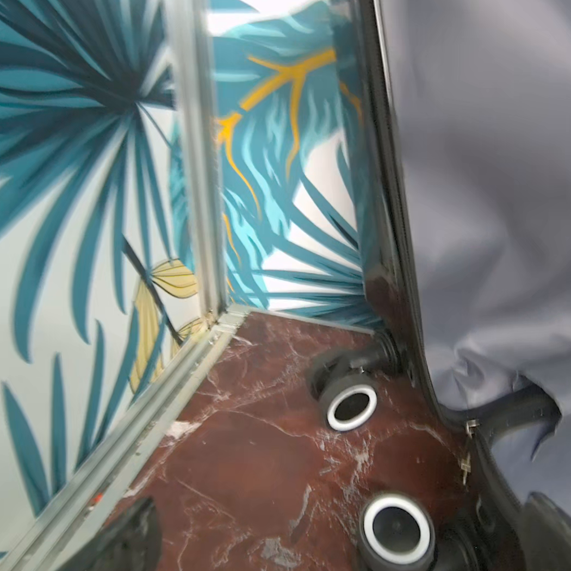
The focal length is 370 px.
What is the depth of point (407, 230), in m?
0.247
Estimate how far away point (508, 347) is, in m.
0.330
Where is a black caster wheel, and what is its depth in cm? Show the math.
Location: (348, 398)
Opposite edges: (320, 409), (377, 394)
Apparent span = sqrt((377 - 320)**2 + (409 - 394)**2) = 59 px
Real span ~ 5.0 cm
Distance from the camera = focal length * real span / apparent span = 370 * 5.0 / 59 = 31.4 cm
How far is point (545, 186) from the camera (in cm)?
24.6
